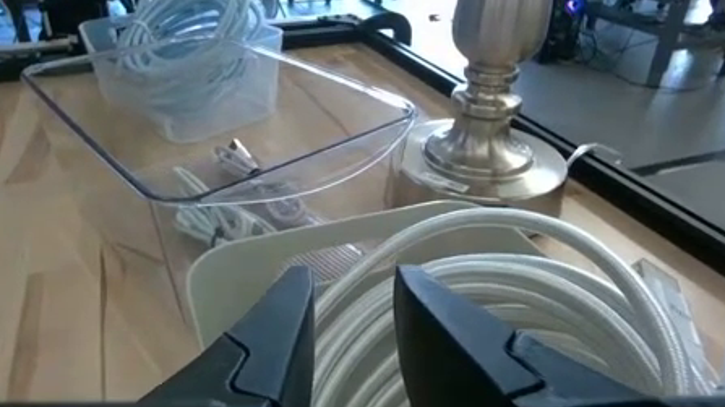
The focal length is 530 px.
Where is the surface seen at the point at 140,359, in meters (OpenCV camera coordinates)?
(-0.114, 0.080, 0.261)

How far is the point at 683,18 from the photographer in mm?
3033

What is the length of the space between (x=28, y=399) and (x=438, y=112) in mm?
442

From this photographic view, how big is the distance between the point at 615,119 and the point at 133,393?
9.544 ft

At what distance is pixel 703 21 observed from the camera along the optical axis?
3.21 meters

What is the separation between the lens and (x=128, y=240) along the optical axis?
0.34m

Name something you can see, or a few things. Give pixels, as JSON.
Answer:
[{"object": "white cable coil", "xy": [537, 281]}]

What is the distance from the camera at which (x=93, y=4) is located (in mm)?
608

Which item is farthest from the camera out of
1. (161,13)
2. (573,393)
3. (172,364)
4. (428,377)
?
(161,13)

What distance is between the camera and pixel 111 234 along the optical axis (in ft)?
1.15

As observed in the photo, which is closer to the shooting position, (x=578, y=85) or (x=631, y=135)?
(x=631, y=135)

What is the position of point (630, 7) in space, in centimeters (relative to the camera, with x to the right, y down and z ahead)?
(160.9, -118.8, 333.3)

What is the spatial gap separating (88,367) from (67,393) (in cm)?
1.7

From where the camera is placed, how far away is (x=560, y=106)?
113.52 inches

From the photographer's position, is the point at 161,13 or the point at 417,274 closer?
the point at 417,274

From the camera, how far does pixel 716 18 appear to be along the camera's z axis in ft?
10.42

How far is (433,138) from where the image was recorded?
401 mm

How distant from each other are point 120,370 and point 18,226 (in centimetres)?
17.2
